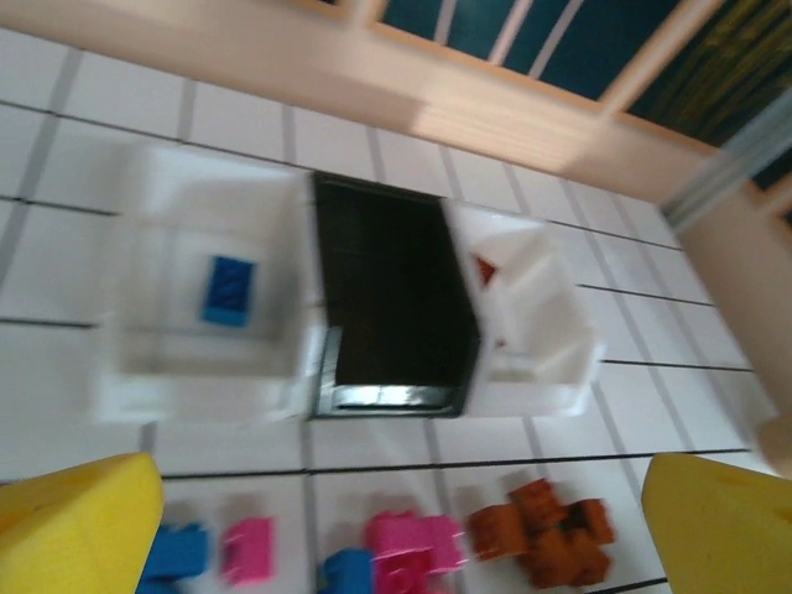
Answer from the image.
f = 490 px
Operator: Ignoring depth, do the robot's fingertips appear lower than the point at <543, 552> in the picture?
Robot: no
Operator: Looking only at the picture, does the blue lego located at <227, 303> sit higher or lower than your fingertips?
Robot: higher
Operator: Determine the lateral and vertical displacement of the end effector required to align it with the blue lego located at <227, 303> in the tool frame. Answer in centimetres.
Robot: 12.1 to the left and 8.4 down
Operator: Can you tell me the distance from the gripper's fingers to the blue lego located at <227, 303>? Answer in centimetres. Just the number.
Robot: 28.1
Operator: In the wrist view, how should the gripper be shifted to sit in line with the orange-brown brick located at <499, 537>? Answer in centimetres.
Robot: 6.8 to the right and 21.3 down
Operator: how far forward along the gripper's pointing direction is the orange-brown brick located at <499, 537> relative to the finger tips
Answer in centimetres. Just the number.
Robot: 15.1
